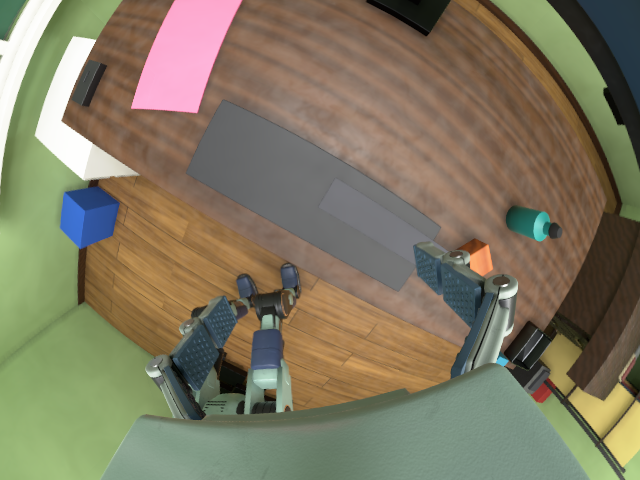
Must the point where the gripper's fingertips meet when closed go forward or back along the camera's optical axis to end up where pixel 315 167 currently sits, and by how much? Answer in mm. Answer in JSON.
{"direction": "forward", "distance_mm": 221}

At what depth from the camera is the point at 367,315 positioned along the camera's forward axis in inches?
52.28

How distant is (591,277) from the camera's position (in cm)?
56.6

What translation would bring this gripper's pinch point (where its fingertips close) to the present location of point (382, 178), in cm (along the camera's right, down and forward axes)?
(10.9, -14.1, 24.3)

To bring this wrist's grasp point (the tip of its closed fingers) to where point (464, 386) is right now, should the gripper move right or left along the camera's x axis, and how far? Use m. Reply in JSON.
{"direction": "right", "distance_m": 0.027}

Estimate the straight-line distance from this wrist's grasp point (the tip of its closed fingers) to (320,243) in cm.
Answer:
25.7

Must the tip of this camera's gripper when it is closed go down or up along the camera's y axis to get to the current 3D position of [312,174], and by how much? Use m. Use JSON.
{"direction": "up", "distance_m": 0.141}

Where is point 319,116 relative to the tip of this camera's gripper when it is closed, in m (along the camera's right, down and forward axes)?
(-0.001, -0.244, 0.213)

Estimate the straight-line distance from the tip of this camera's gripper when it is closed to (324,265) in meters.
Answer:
0.28

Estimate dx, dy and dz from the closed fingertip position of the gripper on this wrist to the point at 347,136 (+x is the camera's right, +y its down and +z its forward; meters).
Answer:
(0.047, -0.210, 0.223)

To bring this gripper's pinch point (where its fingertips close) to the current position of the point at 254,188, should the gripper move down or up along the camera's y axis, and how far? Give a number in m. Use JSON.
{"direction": "up", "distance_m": 0.120}

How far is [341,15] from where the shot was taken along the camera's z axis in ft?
1.06

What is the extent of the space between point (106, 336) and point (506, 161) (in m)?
2.38

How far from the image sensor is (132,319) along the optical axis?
134.5 cm

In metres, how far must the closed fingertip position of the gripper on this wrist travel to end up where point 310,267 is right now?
0.28

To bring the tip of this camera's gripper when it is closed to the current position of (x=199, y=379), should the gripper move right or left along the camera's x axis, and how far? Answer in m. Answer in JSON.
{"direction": "left", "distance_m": 0.066}

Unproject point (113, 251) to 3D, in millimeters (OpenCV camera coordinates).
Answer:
(-1368, 76, 1210)

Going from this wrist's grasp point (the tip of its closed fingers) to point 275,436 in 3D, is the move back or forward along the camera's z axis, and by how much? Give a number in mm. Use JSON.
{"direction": "back", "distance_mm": 132}

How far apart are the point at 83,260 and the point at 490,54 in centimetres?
235.7

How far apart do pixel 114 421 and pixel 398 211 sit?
6.003 ft
